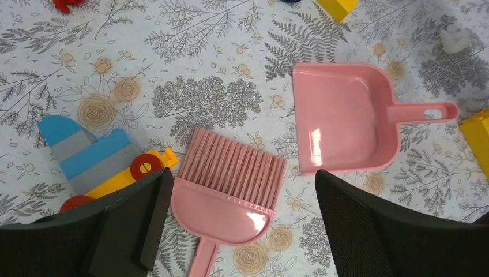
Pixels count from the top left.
Q: Which way should I push the pink dustpan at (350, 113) to get it farther from the yellow holed block at (474, 127): left or right, from the camera's view?
A: left
Q: With a left-right mirroring error, which side of the gripper would the yellow holed block at (474, 127) show up on in the camera image, right or left?
A: left
Q: Does the right half of the photo contain more or less of the pink dustpan than the left half?
A: more
